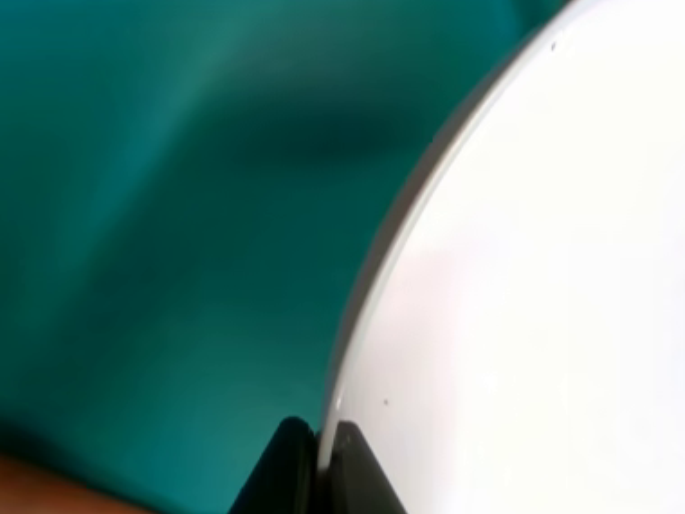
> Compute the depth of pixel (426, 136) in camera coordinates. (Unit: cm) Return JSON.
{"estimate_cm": 27.9}
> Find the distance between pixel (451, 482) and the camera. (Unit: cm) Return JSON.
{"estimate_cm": 11.3}
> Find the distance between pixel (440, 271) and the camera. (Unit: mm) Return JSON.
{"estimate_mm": 95}
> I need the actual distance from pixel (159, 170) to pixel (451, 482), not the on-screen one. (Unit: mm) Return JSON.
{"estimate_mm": 182}
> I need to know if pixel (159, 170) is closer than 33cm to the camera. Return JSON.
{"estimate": true}
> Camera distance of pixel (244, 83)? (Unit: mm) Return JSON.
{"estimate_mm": 248}
